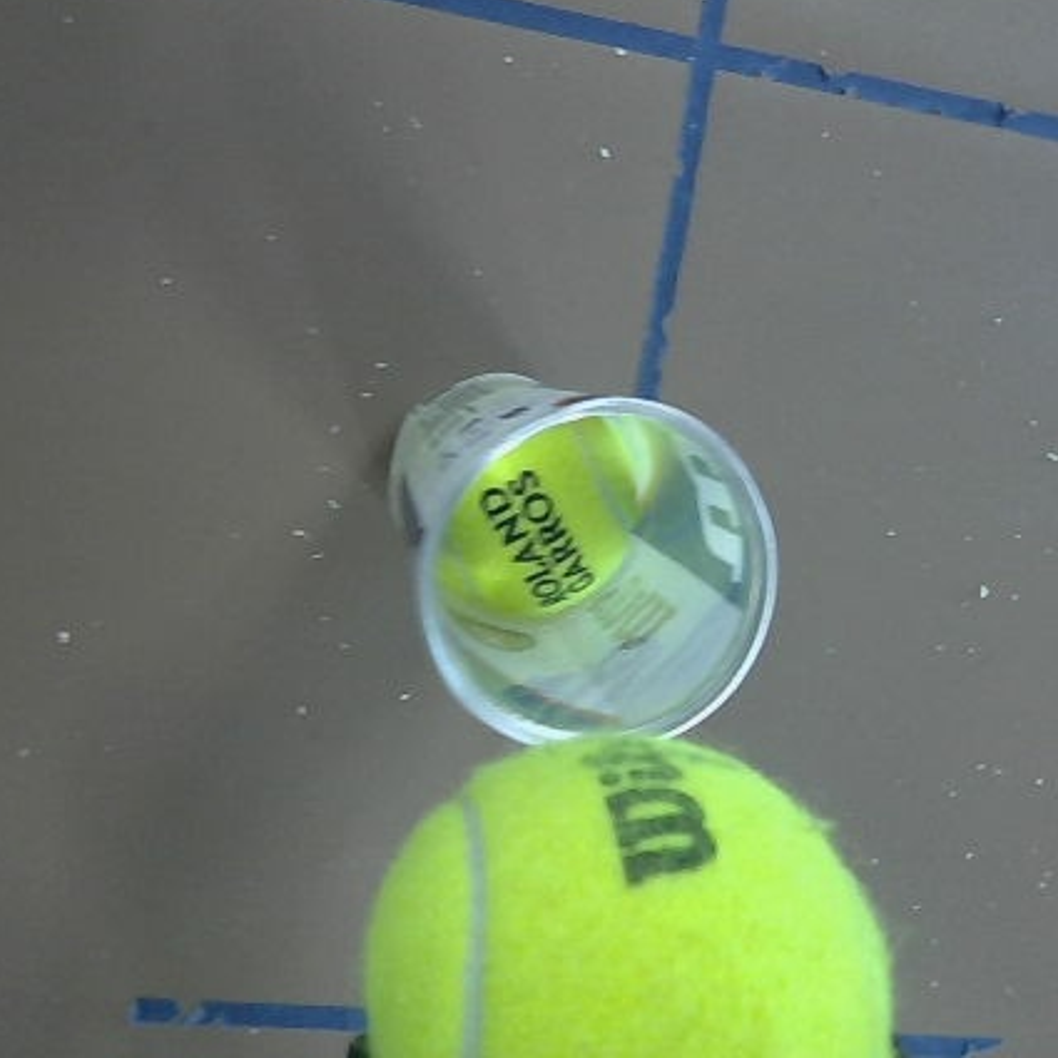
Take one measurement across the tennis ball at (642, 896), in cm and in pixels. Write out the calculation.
Real span ≈ 5.8 cm
Endpoints: (379, 896), (865, 896)
Apparent span = 865 − 379 = 486 px
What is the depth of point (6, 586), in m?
0.42
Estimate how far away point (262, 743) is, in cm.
44.7
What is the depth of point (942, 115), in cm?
46.1
